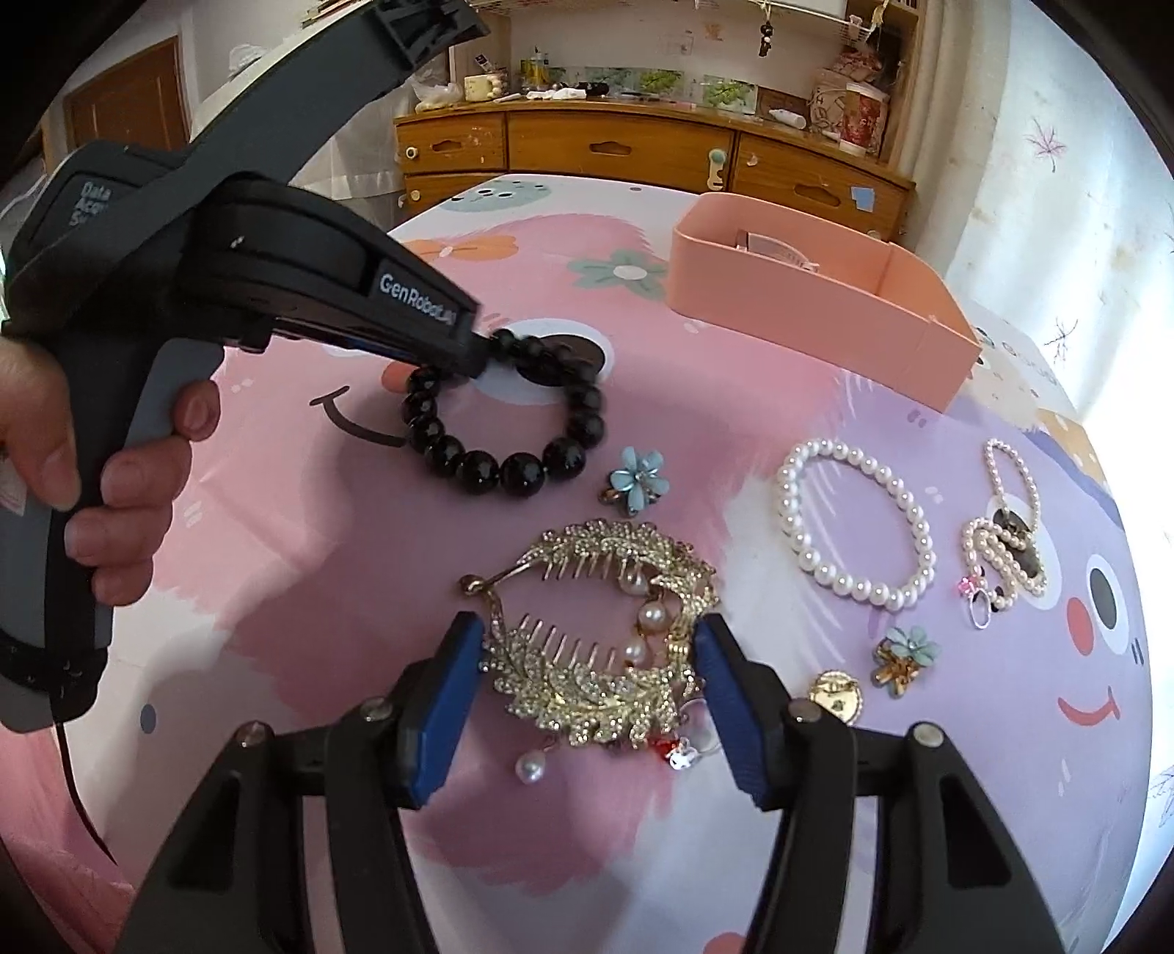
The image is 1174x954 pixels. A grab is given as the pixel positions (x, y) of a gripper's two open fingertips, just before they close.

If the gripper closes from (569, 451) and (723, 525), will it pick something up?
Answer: No

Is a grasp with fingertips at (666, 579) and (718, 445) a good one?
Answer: No

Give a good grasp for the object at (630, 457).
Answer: [[596, 521], [677, 452]]

